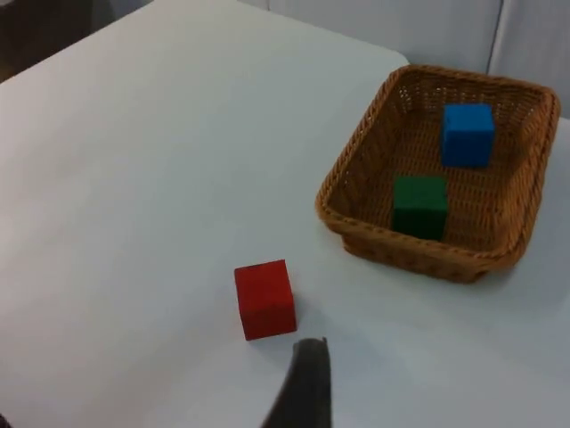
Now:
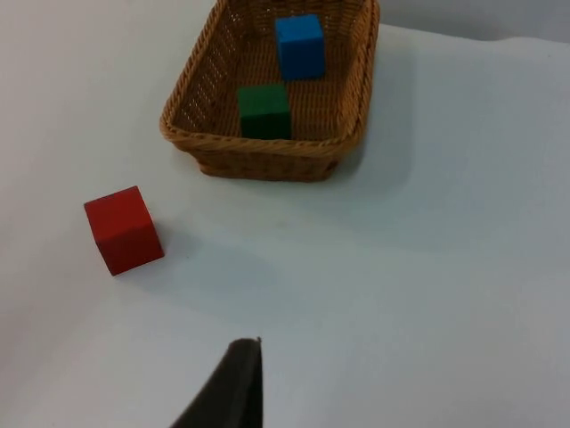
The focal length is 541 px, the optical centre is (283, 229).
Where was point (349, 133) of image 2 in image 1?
[510, 248]
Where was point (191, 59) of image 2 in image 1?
[354, 136]
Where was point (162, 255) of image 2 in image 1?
[295, 329]
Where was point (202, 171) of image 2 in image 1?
[345, 248]
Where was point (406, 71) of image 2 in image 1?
out of view
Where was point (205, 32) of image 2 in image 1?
[372, 109]
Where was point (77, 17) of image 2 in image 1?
[251, 68]
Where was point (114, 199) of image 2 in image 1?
[262, 269]
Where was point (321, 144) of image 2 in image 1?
[477, 255]
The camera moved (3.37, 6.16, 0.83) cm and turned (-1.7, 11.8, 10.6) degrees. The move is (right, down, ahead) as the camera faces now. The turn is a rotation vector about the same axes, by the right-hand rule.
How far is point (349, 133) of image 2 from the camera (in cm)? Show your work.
In image 1: (510, 248)
Lens distortion: small
Without the rotation = (510, 248) rotated by (1.7, -11.8, -10.6) degrees = (387, 202)
Disparity in y = 202 - 133 = 69 px
Pixels from centre = 202 - 229 = -27 px
Depth = (focal length * move down - pixels from centre * move ahead) / disparity = (541 * 6.16 - (-27) * 0.83) / 69 = (3332.56 - (-22.41)) / 69 = 3354.97 / 69 = 48.6 cm
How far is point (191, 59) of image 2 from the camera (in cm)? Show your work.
In image 1: (354, 136)
Lens distortion: small
Without the rotation = (354, 136) rotated by (1.7, -11.8, -10.6) degrees = (223, 118)
Disparity in y = 118 - 59 = 59 px
Pixels from centre = 118 - 229 = -111 px
Depth = (focal length * move down - pixels from centre * move ahead) / disparity = (541 * 6.16 - (-111) * 0.83) / 59 = (3332.56 - (-92.13)) / 59 = 3424.69 / 59 = 58.0 cm
